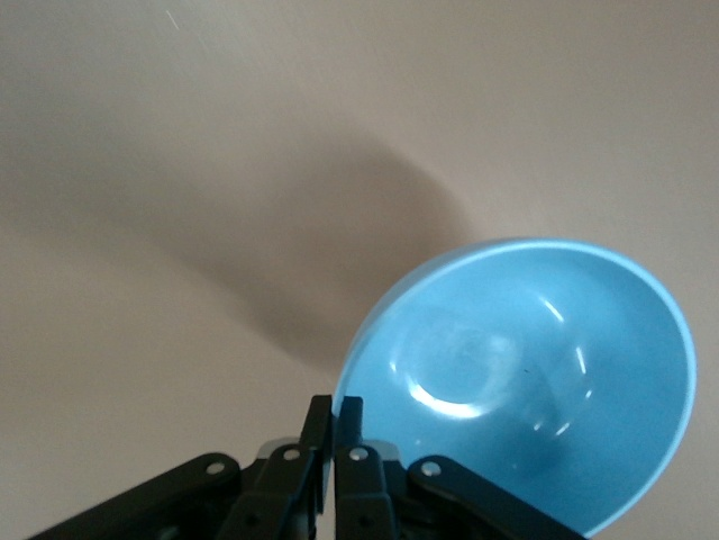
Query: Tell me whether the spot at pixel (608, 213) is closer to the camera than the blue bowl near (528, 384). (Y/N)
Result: N.
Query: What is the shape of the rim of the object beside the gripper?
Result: Round, appearing slightly oval
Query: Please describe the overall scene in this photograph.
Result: A black gripper extends from the bottom of the view and holds a glossy light blue bowl by its edge. The background is a plain beige surface with a soft, dark shadow falling across it. Bright reflections are visible on the inside of the bowl.
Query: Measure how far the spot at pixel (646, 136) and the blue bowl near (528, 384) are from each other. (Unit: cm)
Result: 15.6
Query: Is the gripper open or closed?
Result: The gripper is nearly closed, with its fingertips close together.
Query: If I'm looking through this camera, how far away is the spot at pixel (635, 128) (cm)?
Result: 23.8
